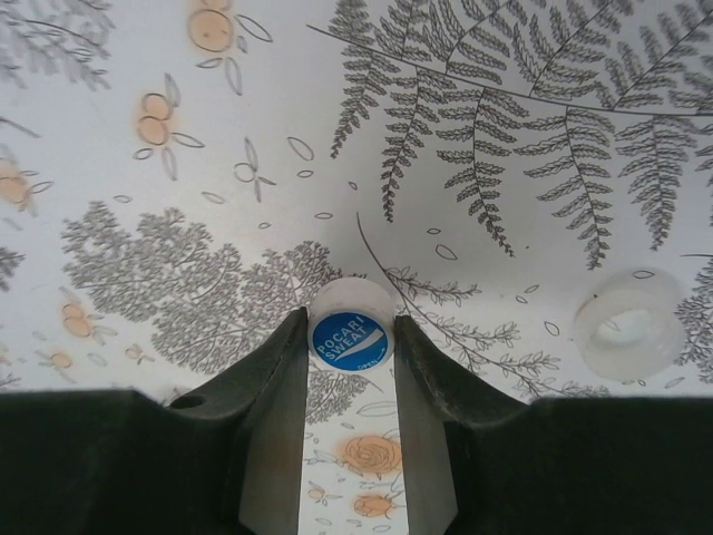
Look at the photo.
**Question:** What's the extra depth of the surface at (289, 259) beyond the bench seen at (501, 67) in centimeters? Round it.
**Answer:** 4 cm.

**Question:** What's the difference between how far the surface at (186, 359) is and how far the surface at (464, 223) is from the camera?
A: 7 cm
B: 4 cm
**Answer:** B

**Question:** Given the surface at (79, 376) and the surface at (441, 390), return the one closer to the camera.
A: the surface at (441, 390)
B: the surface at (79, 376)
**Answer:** A

